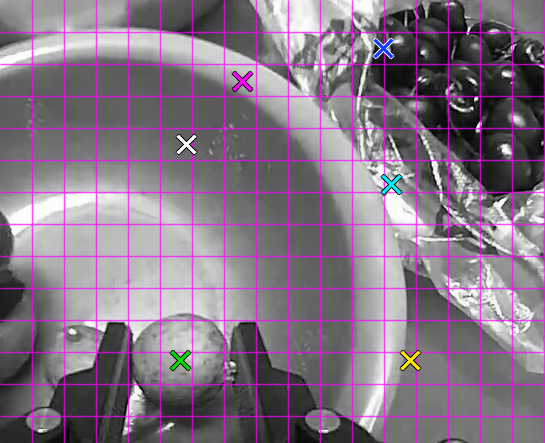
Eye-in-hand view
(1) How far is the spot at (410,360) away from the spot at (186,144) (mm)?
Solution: Around 126 mm
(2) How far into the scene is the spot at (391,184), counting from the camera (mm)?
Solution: Around 157 mm
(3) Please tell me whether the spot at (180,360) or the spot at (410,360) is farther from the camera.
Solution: The spot at (410,360)
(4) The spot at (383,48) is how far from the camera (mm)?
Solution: Around 204 mm
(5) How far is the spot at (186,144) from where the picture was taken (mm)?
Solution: Around 178 mm
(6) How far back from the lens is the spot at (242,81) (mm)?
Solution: Around 155 mm
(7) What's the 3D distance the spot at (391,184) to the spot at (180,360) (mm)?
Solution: Around 94 mm
